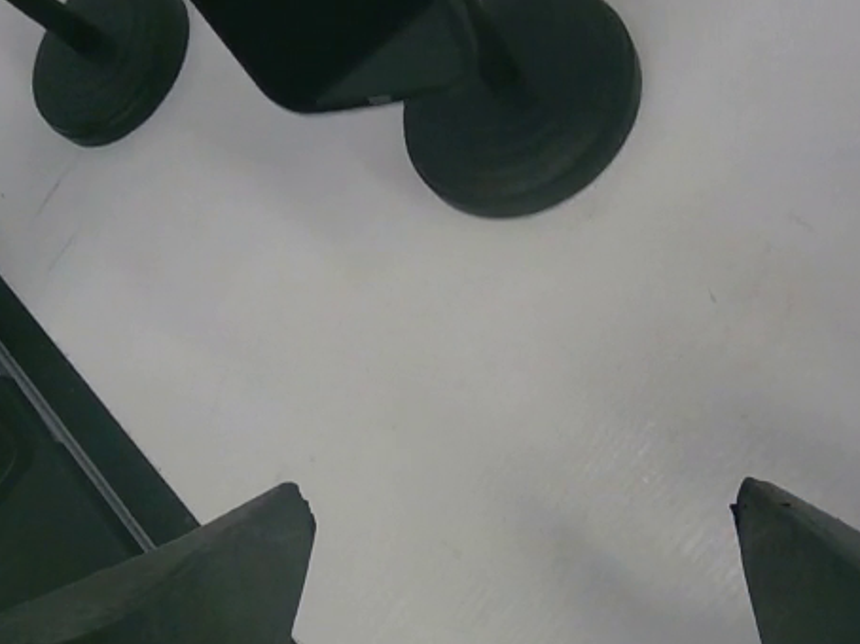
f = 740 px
Q1. Which way is the stand at pixel [114, 48] from the fingertips, left or right, and how far (cm)?
A1. 24.1cm to the left

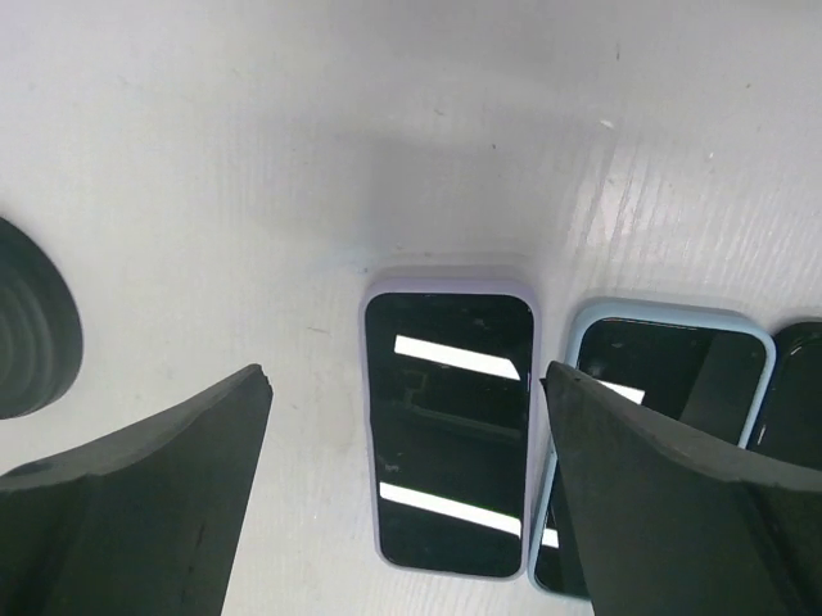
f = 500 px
Q2. Which way is the dark phone at pixel [789, 424] from the fingertips, left or right, and how far (cm)?
A2. 15.2cm to the right

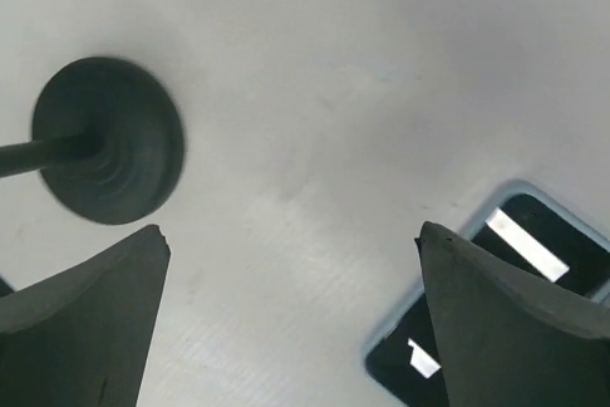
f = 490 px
Q3. Which way is the phone at pixel [520, 225] from the fingertips, left or right, and how far (cm)?
A3. 12.4cm to the right

